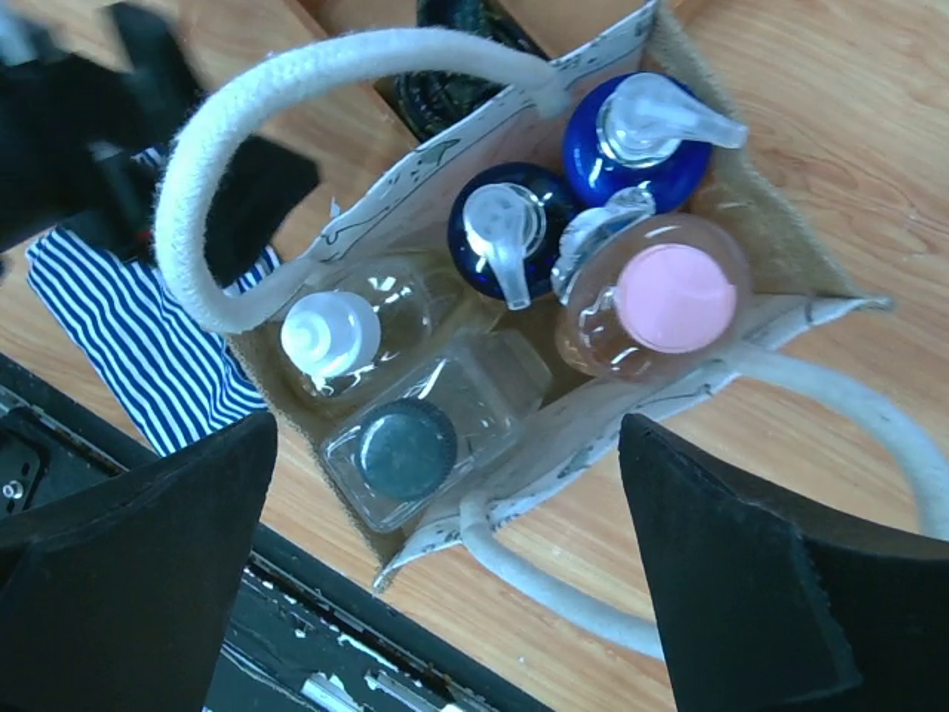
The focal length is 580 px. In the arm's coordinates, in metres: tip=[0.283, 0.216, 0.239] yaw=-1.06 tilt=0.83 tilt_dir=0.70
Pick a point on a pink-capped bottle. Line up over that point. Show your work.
Pink-capped bottle: pixel (654, 289)
Where the gripper would land: (488, 396)
Gap right in the picture ≈ 0.054 m
Gap up in the picture ≈ 0.036 m
Picture right, in the arm's axes = (cos(yaw), sin(yaw)) = (cos(-1.06), sin(-1.06)) = (0.489, -0.872)
Picture up, in the arm's axes = (-sin(yaw), cos(yaw)) = (0.872, 0.489)
Move = gap right × picture right + gap up × picture up = 0.054 × (0.489, -0.872) + 0.036 × (0.872, 0.489) = (0.058, -0.029) m
Goal = tip + move = (0.283, 0.216) + (0.058, -0.029) = (0.341, 0.187) m
Distance to move = √(0.058² + (-0.029)²) = 0.065 m
Lined up before moving (within 0.02 m)? 0.065 ≥ 0.02, so no
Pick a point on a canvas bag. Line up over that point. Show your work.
Canvas bag: pixel (805, 289)
Where the gripper would land: (488, 396)
Gap right in the picture ≈ 0.118 m
Gap up in the picture ≈ 0.039 m
Picture right, in the arm's axes = (cos(yaw), sin(yaw)) = (cos(-1.06), sin(-1.06)) = (0.489, -0.872)
Picture up, in the arm's axes = (-sin(yaw), cos(yaw)) = (0.872, 0.489)
Move = gap right × picture right + gap up × picture up = 0.118 × (0.489, -0.872) + 0.039 × (0.872, 0.489) = (0.092, -0.084) m
Goal = tip + move = (0.283, 0.216) + (0.092, -0.084) = (0.375, 0.132) m
Distance to move = √(0.092² + (-0.084)²) = 0.125 m
Lined up before moving (within 0.02 m)? 0.125 ≥ 0.02, so no
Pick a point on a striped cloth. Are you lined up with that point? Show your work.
Striped cloth: pixel (172, 374)
Where the gripper would land: (488, 396)
Gap right in the picture ≈ -0.255 m
Gap up in the picture ≈ -0.009 m, after correcting for the viewing angle (in raw pixels, the point is above the landing spot)
Picture right, in the arm's axes = (cos(yaw), sin(yaw)) = (cos(-1.06), sin(-1.06)) = (0.489, -0.872)
Picture up, in the arm's axes = (-sin(yaw), cos(yaw)) = (0.872, 0.489)
Move = gap right × picture right + gap up × picture up = -0.255 × (0.489, -0.872) + (-0.009) × (0.872, 0.489) = (-0.133, 0.218) m
Goal = tip + move = (0.283, 0.216) + (-0.133, 0.218) = (0.150, 0.434) m
Distance to move = √((-0.133)² + 0.218²) = 0.255 m
Lined up (within 0.02 m)? 0.255 ≥ 0.02, so no
